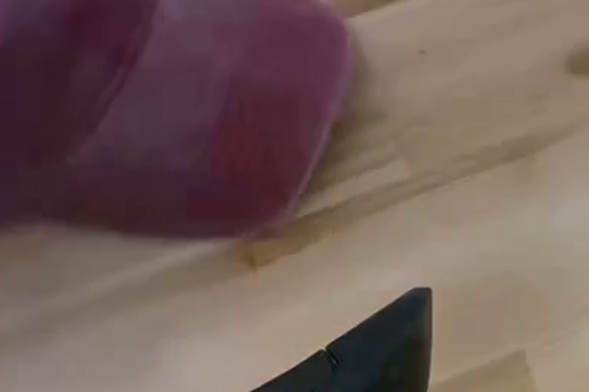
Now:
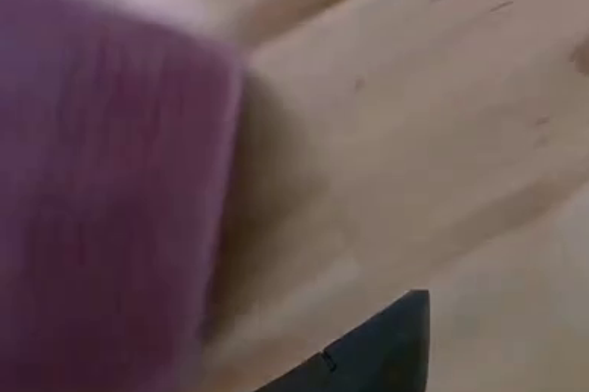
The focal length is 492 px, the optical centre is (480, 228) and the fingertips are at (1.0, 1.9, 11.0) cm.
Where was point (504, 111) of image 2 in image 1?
[515, 87]
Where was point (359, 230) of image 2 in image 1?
[411, 145]
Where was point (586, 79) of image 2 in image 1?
[570, 77]
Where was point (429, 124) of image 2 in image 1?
[465, 87]
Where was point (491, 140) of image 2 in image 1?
[504, 103]
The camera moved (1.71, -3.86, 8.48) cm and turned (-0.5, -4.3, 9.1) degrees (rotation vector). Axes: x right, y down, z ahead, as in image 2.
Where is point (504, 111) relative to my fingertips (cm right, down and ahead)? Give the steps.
Match in image 1: (515, 87)
Lens distortion: small
With the camera's turn undone = (515, 87) rotated by (0.5, 4.3, -9.1) degrees = (529, 75)
Shift in y = 75 - 111 = -36 px
Pixels from centre = 75 - 228 = -153 px
Depth = (focal length × move down - pixels from centre × move ahead) / shift = (492 × (-3.86) - (-153) × 8.48) / (-36) = (-1899.12 - (-1297.44)) / (-36) = -601.68 / (-36) = 16.7 cm
Right of the camera = (x - centre x) × depth / focal length = (504 - 480) × 16.7 / 492 = 0.8 cm
Down from the camera = (y - centre y) × depth / focal length = (111 - 228) × 16.7 / 492 = -4.0 cm
From the fingertips = (right, down, depth) - fingertips = (0.8, -4.0, 16.7) - (1.0, 1.9, 11.0) = (-0.2, -5.9, 5.7) cm
If I closed now, would that point be between the fingertips? no
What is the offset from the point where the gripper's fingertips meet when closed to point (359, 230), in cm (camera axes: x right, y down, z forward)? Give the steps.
Match in image 1: (411, 145)
Lens distortion: small
With the camera's turn undone = (411, 145) rotated by (0.5, 4.3, -9.1) degrees = (436, 150)
Shift in y = 150 - 230 = -80 px
Pixels from centre = 150 - 228 = -78 px
Depth = (focal length × move down - pixels from centre × move ahead) / shift = (492 × (-3.86) - (-78) × 8.48) / (-80) = (-1899.12 - (-661.44)) / (-80) = -1237.68 / (-80) = 15.5 cm
Right of the camera = (x - centre x) × depth / focal length = (359 - 480) × 15.5 / 492 = -3.8 cm
Down from the camera = (y - centre y) × depth / focal length = (230 - 228) × 15.5 / 492 = 0.1 cm
From the fingertips = (right, down, depth) - fingertips = (-3.8, 0.1, 15.5) - (1.0, 1.9, 11.0) = (-4.8, -1.8, 4.5) cm
If I closed now, would that point be between the fingertips? no
